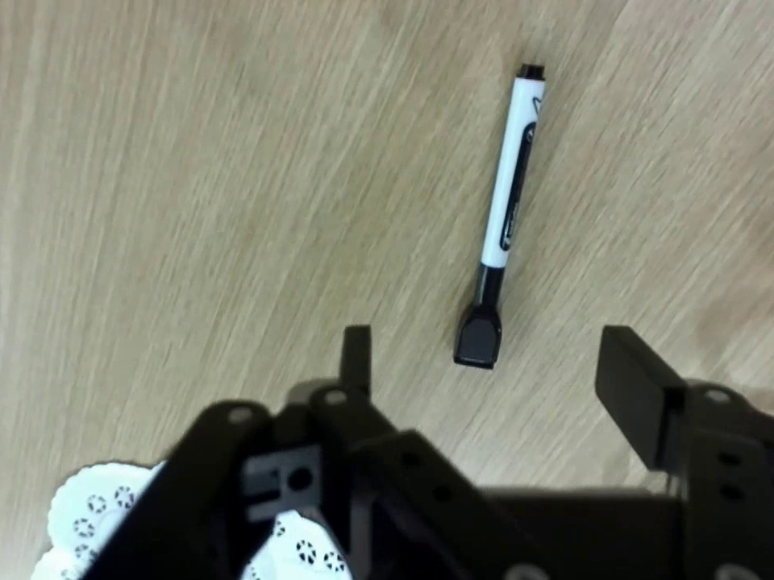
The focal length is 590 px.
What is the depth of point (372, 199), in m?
0.231
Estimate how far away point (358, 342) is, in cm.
14.9
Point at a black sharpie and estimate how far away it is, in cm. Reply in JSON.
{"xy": [505, 202], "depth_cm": 21.9}
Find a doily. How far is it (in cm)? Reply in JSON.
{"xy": [89, 506], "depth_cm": 31.4}
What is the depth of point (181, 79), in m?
0.225
